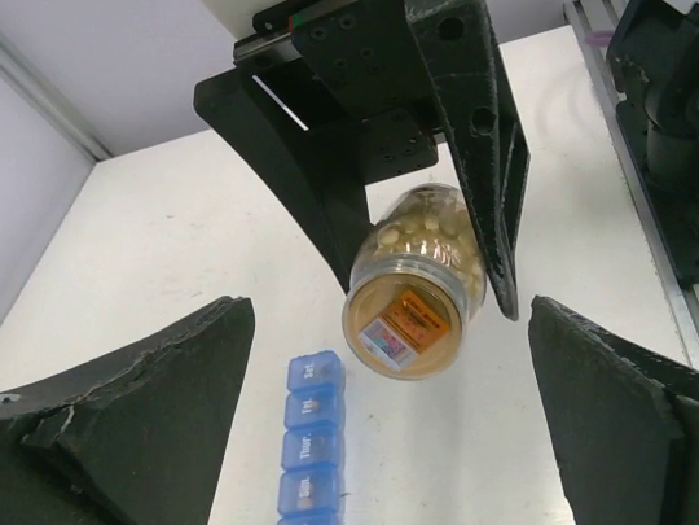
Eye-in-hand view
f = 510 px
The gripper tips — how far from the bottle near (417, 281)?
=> 1.3 cm.
